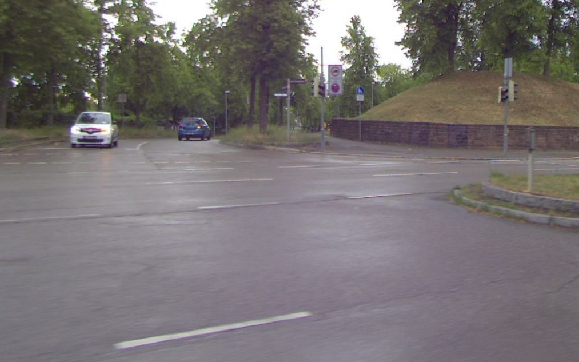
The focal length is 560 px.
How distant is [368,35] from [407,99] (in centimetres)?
4644

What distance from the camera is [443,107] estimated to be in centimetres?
3013

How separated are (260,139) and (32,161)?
12.6 m

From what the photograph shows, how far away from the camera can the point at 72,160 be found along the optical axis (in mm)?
16387

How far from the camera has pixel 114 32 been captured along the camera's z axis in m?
38.9

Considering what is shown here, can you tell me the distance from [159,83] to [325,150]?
27.1 metres

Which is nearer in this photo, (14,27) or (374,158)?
(374,158)

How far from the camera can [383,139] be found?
29.1 meters

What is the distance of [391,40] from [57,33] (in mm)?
22771

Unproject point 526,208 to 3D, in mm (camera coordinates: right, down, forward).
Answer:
(3644, 403, 8587)

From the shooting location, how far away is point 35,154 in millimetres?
17774

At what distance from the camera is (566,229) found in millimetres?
7864

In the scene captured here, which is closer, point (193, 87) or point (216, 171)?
point (216, 171)

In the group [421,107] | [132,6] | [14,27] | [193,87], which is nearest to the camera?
[14,27]

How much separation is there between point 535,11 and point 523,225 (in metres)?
29.8

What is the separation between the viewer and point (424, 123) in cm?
2786

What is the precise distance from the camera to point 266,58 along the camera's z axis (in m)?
28.2

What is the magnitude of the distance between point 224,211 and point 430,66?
104 ft

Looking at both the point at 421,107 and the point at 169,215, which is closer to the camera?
the point at 169,215

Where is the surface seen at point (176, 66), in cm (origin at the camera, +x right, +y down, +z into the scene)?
(-1082, -1059, 5380)

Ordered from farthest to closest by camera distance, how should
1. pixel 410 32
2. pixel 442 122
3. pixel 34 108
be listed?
pixel 34 108
pixel 410 32
pixel 442 122

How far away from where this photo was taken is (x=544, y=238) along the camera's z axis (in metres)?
7.01

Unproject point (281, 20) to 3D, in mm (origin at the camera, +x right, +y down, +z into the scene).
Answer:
(-359, -7315, 26225)
